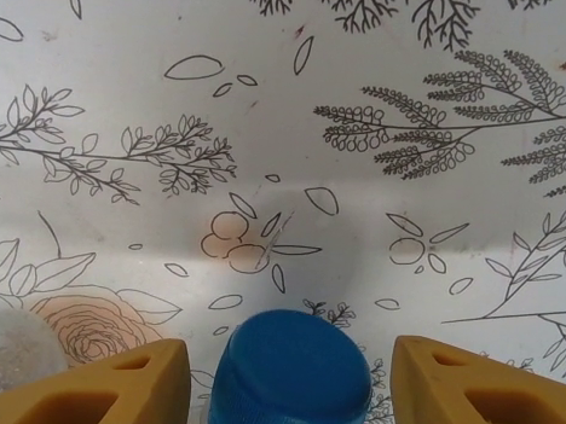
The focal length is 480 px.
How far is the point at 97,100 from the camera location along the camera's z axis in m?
0.094

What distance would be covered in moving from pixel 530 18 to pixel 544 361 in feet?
0.302

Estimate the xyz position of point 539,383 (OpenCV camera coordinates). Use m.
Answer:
(0.039, 0.026, 0.073)

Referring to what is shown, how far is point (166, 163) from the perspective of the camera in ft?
0.330

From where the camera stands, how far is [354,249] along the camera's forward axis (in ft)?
0.366

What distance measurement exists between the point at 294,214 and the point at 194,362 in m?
0.053

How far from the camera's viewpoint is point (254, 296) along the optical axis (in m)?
0.118

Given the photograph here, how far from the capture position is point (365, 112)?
95mm

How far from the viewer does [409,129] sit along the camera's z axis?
97 mm

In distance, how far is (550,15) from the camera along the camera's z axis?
86 mm

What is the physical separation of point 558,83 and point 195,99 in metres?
0.072

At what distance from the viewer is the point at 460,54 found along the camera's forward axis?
89 millimetres

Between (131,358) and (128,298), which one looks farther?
(128,298)

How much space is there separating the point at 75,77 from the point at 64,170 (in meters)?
0.021

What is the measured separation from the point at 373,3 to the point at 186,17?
3.4 cm

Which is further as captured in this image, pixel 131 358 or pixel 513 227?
pixel 513 227

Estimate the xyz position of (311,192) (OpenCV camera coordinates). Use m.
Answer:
(0.006, -0.004, 0.104)

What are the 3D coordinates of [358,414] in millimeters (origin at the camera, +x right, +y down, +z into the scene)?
(14, 36, 87)

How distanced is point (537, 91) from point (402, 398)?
2.56 inches

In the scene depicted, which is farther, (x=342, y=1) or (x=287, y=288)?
(x=287, y=288)

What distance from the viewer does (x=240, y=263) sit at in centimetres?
11.3
